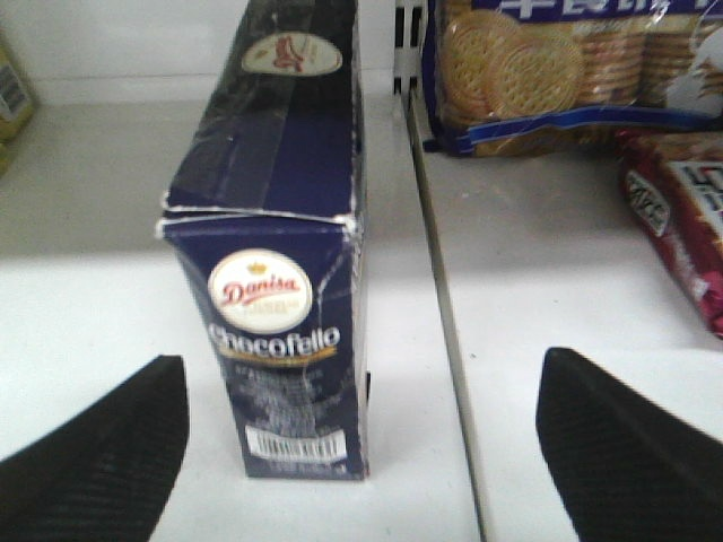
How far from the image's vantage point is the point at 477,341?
241 millimetres

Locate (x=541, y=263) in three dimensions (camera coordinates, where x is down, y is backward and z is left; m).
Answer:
(0.004, -0.275, -0.088)

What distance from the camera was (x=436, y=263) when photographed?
0.942 feet

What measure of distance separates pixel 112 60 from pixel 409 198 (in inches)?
9.51

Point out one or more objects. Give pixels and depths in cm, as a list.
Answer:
- biscuit pack [542,68]: 30.4 cm
- red packet [678,226]: 24.5 cm
- cookies [284,340]: 14.3 cm
- shelf divider [445,306]: 26.3 cm

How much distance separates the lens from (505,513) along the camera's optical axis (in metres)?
0.18

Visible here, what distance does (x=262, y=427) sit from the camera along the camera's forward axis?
17.5cm

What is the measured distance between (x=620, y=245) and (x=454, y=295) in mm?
90

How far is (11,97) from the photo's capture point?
371mm

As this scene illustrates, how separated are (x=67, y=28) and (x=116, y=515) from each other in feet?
1.28

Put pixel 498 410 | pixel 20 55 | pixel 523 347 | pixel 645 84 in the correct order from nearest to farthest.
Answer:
pixel 498 410
pixel 523 347
pixel 645 84
pixel 20 55

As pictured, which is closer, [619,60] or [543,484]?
[543,484]

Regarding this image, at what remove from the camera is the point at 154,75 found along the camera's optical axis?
1.341 feet

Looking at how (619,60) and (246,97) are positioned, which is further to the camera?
(619,60)

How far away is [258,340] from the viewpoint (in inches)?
5.63

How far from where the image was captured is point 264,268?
0.13 m

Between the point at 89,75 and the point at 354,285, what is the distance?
36.2 centimetres

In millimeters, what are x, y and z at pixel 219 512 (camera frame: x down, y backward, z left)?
(88, -194, 49)
